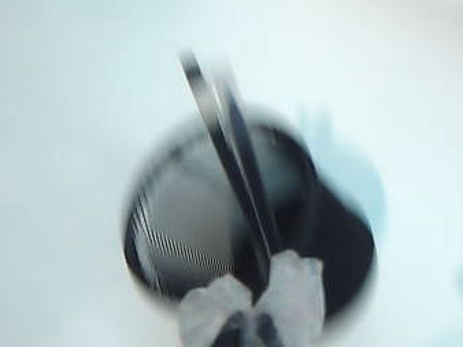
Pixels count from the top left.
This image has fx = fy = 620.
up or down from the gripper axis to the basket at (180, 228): down
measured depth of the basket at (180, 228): 273 millimetres
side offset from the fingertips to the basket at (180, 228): left: 51 millimetres
